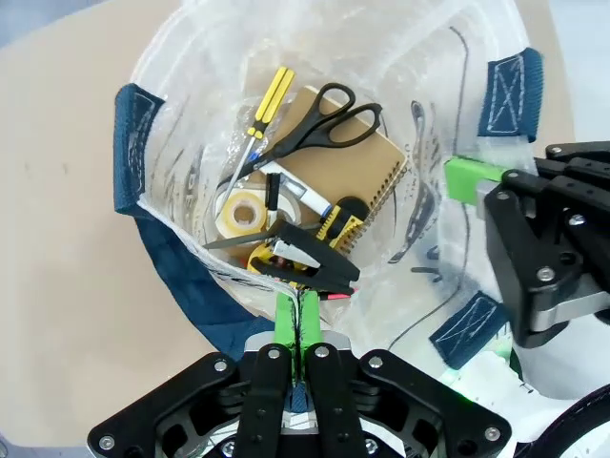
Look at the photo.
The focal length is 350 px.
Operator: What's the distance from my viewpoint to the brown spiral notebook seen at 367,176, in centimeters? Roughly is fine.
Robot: 37 cm.
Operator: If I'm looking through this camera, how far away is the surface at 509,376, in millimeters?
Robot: 626 mm.
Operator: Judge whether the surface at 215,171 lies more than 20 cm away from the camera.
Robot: Yes.
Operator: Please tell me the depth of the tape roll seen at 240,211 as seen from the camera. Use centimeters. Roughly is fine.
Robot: 38 cm.
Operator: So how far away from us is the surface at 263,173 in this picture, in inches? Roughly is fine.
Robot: 14 in.
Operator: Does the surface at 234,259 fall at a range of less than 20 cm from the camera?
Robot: No.
